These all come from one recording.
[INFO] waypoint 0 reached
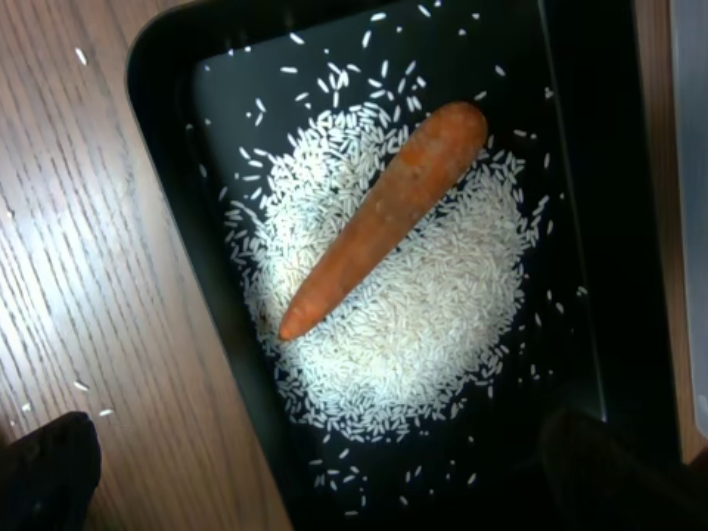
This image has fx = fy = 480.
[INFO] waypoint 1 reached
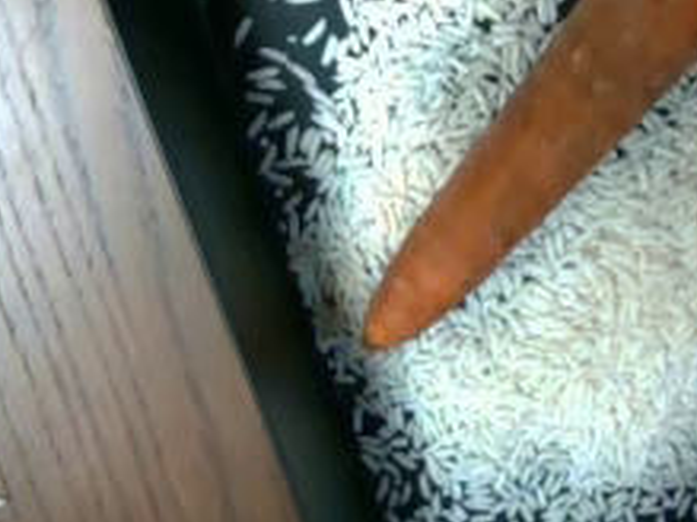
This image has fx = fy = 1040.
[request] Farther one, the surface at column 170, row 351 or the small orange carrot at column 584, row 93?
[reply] The surface at column 170, row 351
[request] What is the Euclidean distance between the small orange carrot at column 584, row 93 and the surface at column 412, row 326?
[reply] 6.1 cm
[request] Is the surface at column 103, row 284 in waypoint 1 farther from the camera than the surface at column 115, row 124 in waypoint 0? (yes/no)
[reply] Yes
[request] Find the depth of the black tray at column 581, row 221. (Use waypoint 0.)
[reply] 24.3 cm
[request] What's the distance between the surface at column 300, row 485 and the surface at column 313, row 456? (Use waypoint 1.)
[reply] 1.1 cm
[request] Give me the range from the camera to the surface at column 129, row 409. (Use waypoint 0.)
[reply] 23.1 cm
